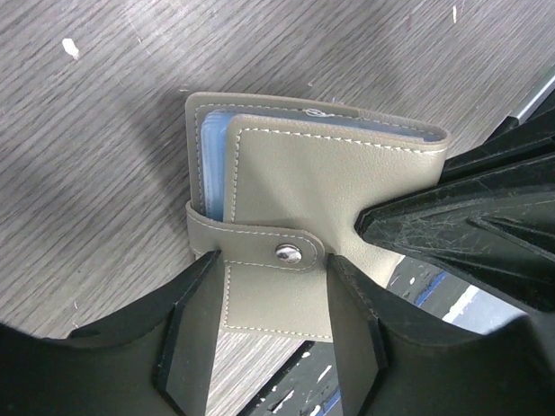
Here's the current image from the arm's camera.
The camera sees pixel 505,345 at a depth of 4 centimeters.
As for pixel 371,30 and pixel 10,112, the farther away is pixel 371,30.
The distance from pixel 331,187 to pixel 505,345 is 9 centimeters.
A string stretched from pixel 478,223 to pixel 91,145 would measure 13 centimeters.
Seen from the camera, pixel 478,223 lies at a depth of 12 centimeters.
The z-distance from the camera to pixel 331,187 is 13 centimeters.
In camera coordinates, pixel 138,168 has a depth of 14 centimeters.
